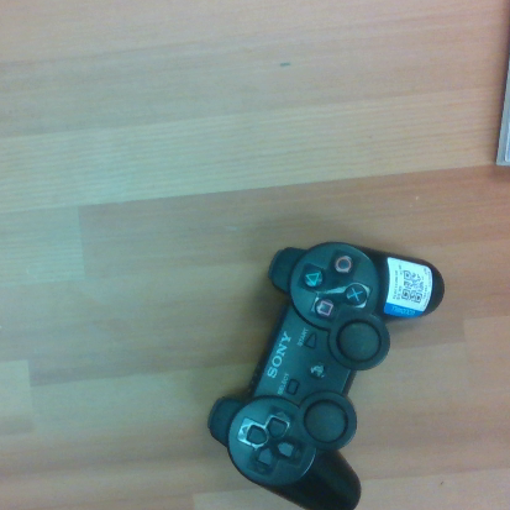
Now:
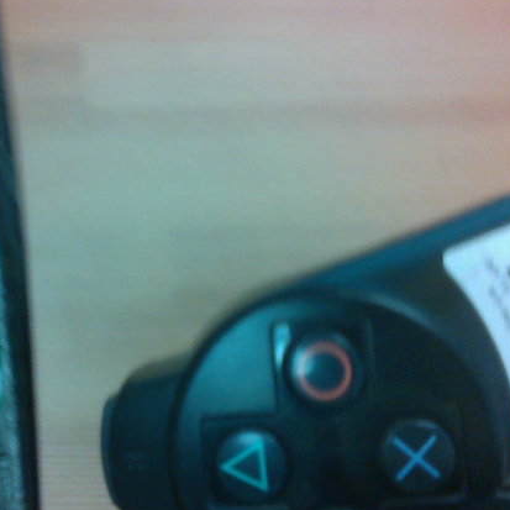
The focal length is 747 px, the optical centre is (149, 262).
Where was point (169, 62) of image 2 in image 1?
out of view
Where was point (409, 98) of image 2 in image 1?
out of view
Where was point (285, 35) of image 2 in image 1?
out of view
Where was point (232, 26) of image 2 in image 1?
out of view
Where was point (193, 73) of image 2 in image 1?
out of view
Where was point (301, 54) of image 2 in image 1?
out of view
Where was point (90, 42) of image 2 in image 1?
out of view
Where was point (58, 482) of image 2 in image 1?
out of view
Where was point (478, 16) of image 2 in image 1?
out of view
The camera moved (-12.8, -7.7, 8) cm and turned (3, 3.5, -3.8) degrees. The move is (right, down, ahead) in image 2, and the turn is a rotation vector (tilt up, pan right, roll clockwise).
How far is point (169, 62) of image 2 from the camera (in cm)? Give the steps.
Same point in image 1: out of view, so can't triangulate
Depth by eye ≈ 31.8 cm
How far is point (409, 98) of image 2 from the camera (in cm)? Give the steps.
Same point in image 1: out of view, so can't triangulate
Depth by eye ≈ 32.1 cm
